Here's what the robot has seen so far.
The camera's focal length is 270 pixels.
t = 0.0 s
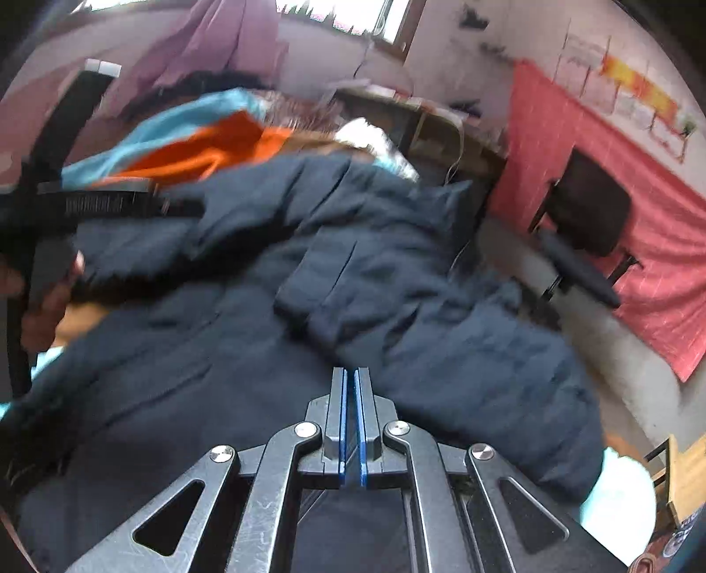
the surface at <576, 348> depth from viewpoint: 121.5 centimeters
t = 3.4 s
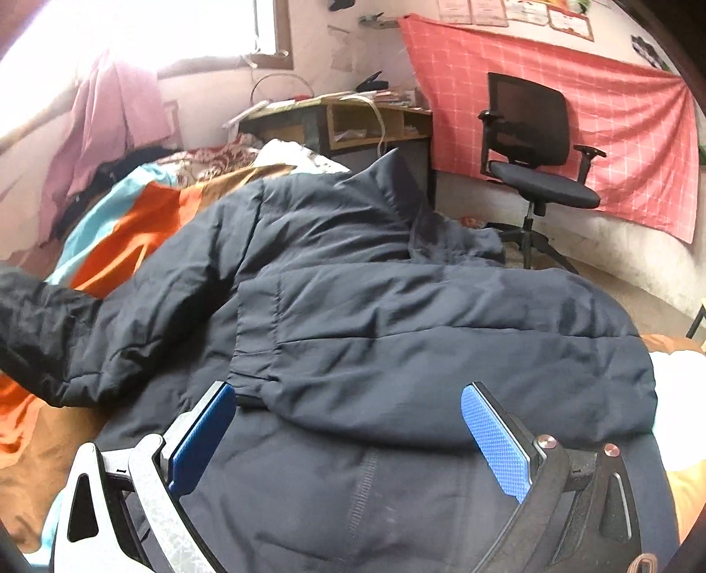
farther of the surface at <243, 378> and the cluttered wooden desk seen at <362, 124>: the cluttered wooden desk seen at <362, 124>
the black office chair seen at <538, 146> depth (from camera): 88.7 centimeters
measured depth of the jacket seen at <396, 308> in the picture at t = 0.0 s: 21.3 centimeters
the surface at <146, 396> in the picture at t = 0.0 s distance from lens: 15.1 centimeters
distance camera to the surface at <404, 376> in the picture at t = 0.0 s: 17.9 centimeters
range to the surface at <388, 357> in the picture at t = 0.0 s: 19.1 centimeters
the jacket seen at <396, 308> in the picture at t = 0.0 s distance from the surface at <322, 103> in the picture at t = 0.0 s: 75.7 centimeters
